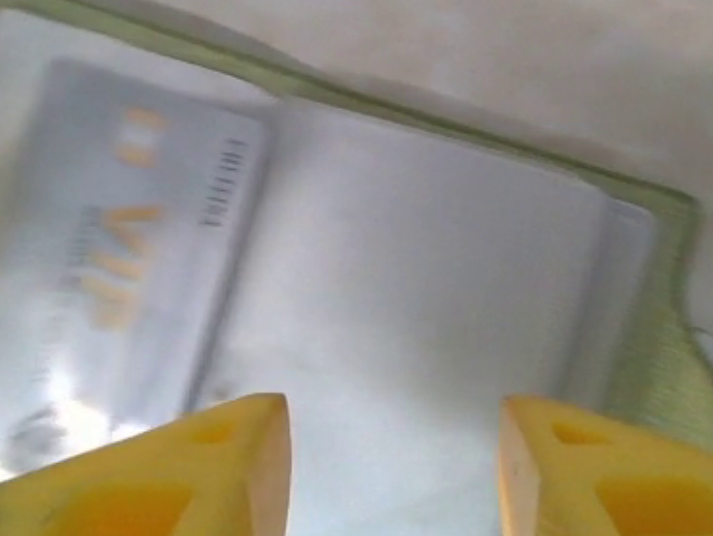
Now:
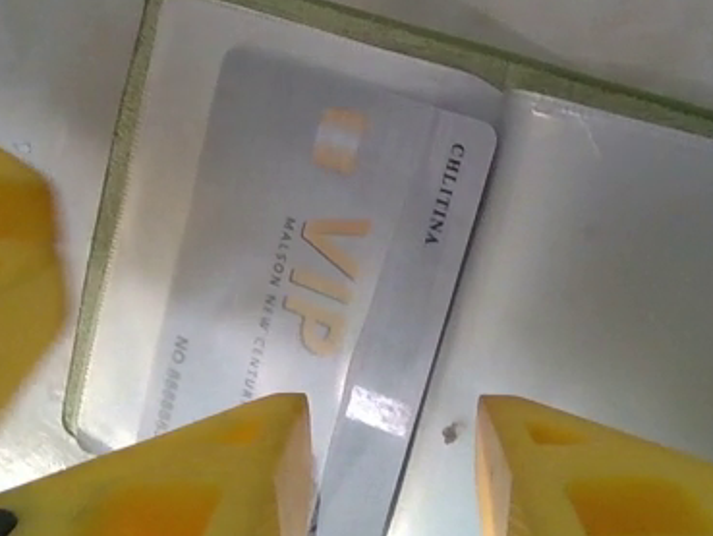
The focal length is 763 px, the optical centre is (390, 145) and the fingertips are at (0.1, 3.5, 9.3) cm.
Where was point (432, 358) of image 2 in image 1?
[207, 328]
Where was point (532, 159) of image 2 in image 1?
[300, 154]
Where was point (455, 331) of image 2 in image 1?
[232, 304]
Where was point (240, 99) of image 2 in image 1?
[56, 103]
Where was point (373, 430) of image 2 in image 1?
[152, 398]
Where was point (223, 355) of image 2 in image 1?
[23, 336]
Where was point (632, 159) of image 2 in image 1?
[380, 154]
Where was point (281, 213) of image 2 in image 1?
[83, 203]
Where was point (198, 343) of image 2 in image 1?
[1, 326]
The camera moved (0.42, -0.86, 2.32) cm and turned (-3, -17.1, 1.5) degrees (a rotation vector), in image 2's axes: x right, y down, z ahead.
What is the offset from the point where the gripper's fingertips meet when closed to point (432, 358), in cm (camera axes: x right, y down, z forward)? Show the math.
Match in image 1: (207, 328)
Lens distortion: small
Without the rotation = (207, 328) rotated by (3, 17.1, -1.5) degrees = (443, 284)
Parallax in y = 284 − 358 = -74 px
Pixels from centre = 284 − 145 = 139 px
Depth = (focal length × move down − pixels from centre × move ahead) ÷ parallax = (763 × (-0.86) − 139 × 2.32) ÷ (-74) = (-656.18 − 322.48) ÷ (-74) = -978.66 ÷ (-74) = 13.2 cm
Right of the camera = (x − centre x) × depth ÷ focal length = (432 − 390) × 13.2 ÷ 763 = 0.7 cm
Down from the camera = (y − centre y) × depth ÷ focal length = (358 − 145) × 13.2 ÷ 763 = 3.7 cm
From the fingertips = (right, down, depth) − fingertips = (0.7, 3.7, 13.2) − (0.1, 3.5, 9.3) = (0.6, 0.2, 3.9) cm
Between the fingers? no
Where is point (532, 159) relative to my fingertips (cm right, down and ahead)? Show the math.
Match in image 1: (300, 154)
Lens distortion: small
Without the rotation = (300, 154) rotated by (3, 17.1, -1.5) degrees = (529, 113)
Parallax in y = 113 − 159 = -46 px
Pixels from centre = 113 − 145 = -32 px
Depth = (focal length × move down − pixels from centre × move ahead) ÷ parallax = (763 × (-0.86) − (-32) × 2.32) ÷ (-46) = (-656.18 − (-74.24)) ÷ (-46) = -581.94 ÷ (-46) = 12.7 cm
Right of the camera = (x − centre x) × depth ÷ focal length = (532 − 390) × 12.7 ÷ 763 = 2.4 cm
Down from the camera = (y − centre y) × depth ÷ focal length = (159 − 145) × 12.7 ÷ 763 = 0.2 cm
From the fingertips = (right, down, depth) − fingertips = (2.4, 0.2, 12.7) − (0.1, 3.5, 9.3) = (2.3, -3.3, 3.4) cm
Between the fingers? no
